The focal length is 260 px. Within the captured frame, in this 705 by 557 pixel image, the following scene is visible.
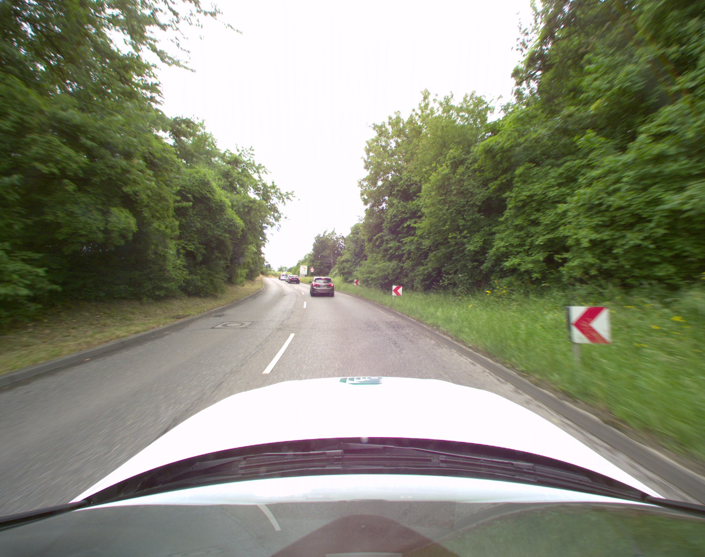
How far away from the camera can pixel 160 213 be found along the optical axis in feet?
27.3

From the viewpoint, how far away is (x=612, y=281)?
18.6 feet

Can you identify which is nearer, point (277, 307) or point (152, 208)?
point (152, 208)

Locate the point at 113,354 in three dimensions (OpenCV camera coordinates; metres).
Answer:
(-4.91, 1.55, 5.32)

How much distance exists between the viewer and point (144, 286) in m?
10.1

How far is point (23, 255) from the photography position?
5.36 m

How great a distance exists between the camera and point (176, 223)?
8429 millimetres

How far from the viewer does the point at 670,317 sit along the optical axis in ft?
13.6

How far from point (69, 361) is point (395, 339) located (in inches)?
250

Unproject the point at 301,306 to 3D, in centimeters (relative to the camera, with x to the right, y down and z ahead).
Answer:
(-294, 150, 1378)

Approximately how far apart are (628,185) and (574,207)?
1245mm

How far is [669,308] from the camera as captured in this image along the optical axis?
4.33 meters

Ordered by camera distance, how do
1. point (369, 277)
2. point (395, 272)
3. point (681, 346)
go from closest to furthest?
point (681, 346) < point (395, 272) < point (369, 277)

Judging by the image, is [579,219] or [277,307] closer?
[579,219]

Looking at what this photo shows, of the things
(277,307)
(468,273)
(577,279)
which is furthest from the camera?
(277,307)

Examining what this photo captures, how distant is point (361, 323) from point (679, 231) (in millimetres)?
7252

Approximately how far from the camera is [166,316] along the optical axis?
9.27m

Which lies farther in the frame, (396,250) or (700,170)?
(396,250)

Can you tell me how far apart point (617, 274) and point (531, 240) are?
224 cm

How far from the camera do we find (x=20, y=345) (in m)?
5.27

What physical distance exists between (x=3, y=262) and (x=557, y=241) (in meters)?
12.4

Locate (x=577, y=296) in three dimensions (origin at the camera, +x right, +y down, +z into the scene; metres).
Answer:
(4.81, 0.43, 5.76)

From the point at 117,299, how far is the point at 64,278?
2051mm
